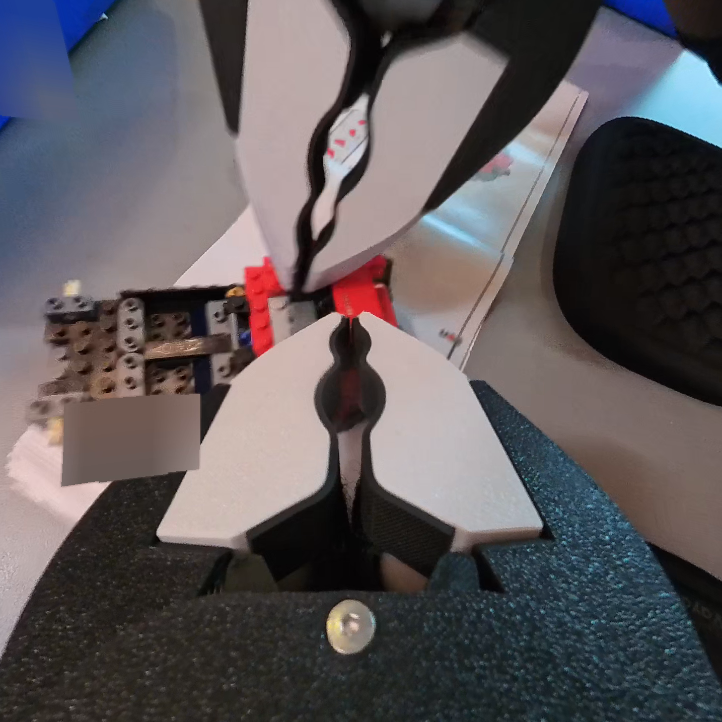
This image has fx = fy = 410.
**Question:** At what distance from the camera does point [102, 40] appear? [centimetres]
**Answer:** around 22.6 cm

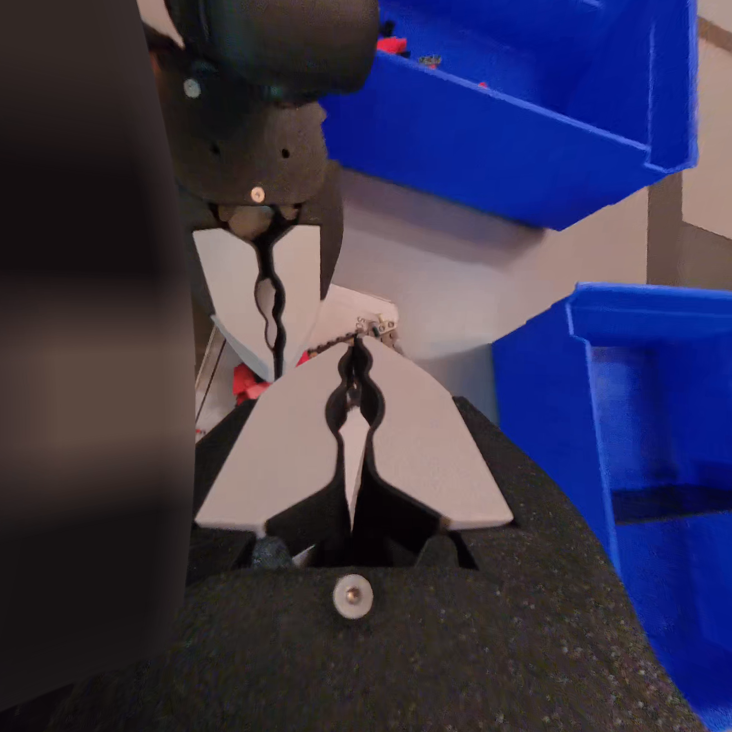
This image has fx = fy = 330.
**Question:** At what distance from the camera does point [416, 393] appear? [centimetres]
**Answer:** around 9.7 cm

